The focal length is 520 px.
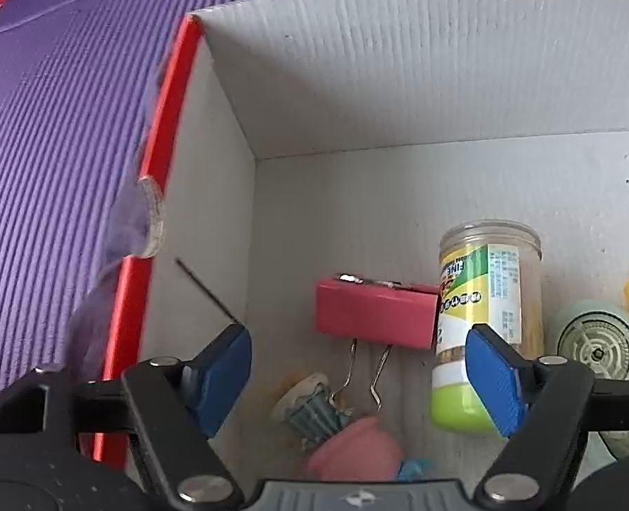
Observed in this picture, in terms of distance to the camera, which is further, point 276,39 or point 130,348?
point 276,39

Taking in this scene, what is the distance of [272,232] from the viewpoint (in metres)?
0.271

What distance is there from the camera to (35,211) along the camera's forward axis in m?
0.335

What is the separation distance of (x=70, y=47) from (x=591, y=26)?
43.6 centimetres

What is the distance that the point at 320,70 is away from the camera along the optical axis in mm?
231

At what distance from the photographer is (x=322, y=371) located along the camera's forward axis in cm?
23.4

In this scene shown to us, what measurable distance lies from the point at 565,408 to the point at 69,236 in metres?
0.314

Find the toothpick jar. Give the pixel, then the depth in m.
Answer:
(490, 282), 0.189 m

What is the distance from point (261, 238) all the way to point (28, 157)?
23.2cm

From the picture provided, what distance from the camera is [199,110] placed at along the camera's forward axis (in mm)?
208

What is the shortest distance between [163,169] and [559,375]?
0.455 ft

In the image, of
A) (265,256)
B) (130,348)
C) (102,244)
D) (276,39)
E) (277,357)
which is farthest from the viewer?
(102,244)

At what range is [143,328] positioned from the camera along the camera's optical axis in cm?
15.0

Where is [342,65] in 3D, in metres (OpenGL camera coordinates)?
(0.012, 0.086, -0.228)

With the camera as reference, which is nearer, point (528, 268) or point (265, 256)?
point (528, 268)

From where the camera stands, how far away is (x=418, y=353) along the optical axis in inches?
8.84

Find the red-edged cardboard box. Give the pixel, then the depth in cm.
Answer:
(503, 72), 22.5 cm

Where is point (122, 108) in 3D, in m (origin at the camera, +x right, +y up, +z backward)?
(-0.147, 0.107, -0.364)

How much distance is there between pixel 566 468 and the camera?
2.58 inches
